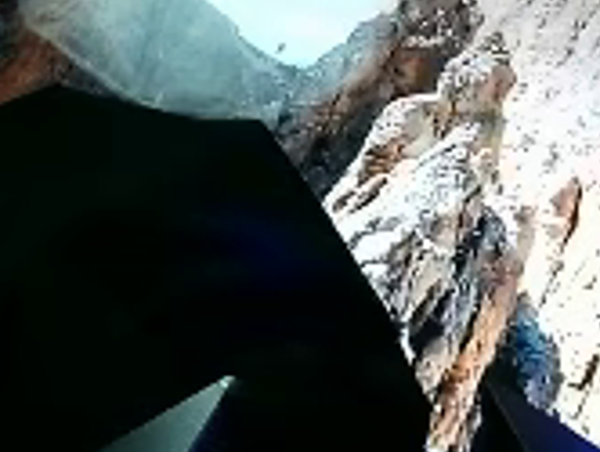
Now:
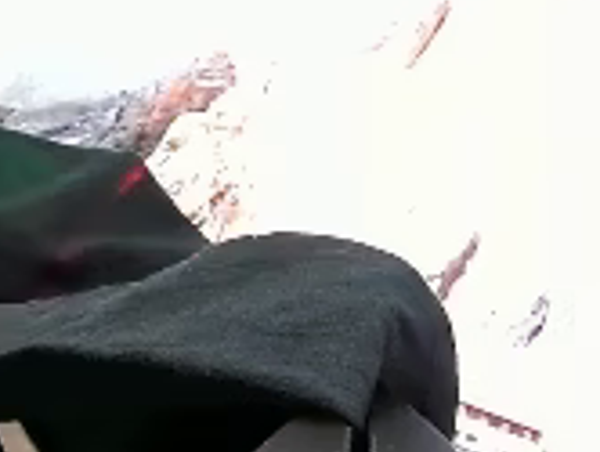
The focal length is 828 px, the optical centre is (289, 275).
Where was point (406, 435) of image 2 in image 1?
on the gripper
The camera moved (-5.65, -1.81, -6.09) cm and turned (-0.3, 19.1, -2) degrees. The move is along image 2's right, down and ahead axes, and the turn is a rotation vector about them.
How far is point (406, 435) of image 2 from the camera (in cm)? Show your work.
Match in image 1: it moves with the camera, so can't triangulate
Depth ≈ 13.3 cm
